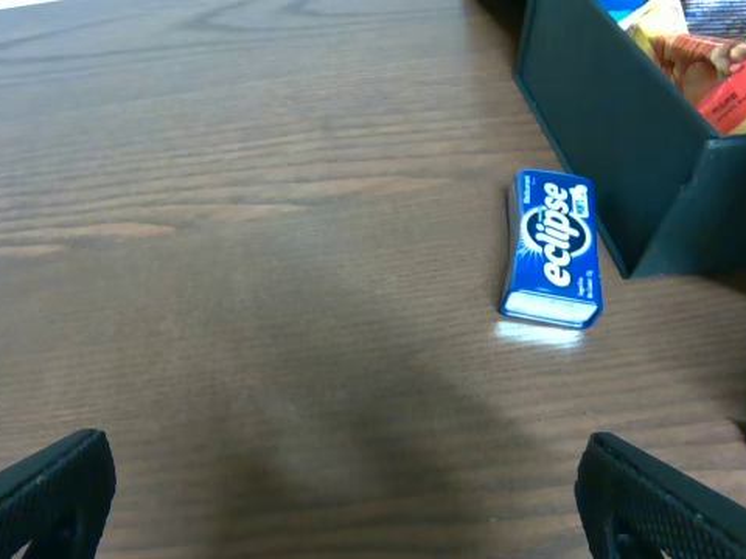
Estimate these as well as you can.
Operator: What is the distance between the camera and the box at [707, 210]? Give it in meters.
Robot: About 0.201 meters
Operator: What is the distance between the camera and the small blue packet at [552, 289]? Give it in meters.
Robot: About 0.210 meters
Operator: Vertically, in the tool's frame, how far is it from the tool tip's line to the box at [707, 210]? Give it in meters.
Robot: Up 0.009 meters
Operator: Should the jaws be shifted right to match up with the box at [707, 210]? (yes/no)
Robot: Yes
